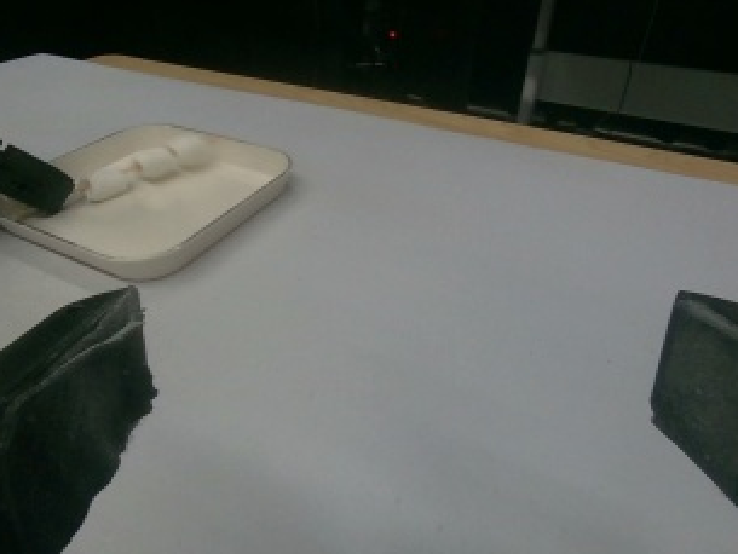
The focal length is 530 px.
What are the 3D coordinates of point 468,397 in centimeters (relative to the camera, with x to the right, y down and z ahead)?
(4.0, 4.9, 21.5)

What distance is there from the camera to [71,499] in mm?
66

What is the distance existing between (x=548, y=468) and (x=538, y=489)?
0.034 ft

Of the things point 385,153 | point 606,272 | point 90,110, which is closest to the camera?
point 606,272

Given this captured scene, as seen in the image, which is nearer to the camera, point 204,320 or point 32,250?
point 204,320

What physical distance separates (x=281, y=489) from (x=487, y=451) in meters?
0.076

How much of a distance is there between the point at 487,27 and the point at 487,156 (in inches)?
57.46

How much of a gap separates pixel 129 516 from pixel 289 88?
0.516m

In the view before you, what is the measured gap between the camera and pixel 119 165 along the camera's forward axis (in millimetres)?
362

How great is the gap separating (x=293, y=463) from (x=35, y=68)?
60.7cm

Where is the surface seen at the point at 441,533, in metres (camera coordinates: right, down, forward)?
(0.023, 0.083, 0.170)

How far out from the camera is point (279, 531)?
6.64 inches

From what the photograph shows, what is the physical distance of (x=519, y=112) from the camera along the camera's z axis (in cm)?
173.0

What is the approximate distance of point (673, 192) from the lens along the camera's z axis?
0.366 metres

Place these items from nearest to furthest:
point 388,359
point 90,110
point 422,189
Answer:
1. point 388,359
2. point 422,189
3. point 90,110

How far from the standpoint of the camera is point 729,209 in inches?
13.67

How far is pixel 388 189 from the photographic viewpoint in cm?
35.8

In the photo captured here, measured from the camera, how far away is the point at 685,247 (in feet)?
1.016

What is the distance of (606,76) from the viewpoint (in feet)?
5.227

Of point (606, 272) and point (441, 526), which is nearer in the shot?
point (441, 526)

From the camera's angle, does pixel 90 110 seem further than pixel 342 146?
Yes

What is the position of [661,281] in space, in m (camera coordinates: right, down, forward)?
(0.154, 0.003, 0.283)

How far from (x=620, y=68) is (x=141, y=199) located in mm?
1611
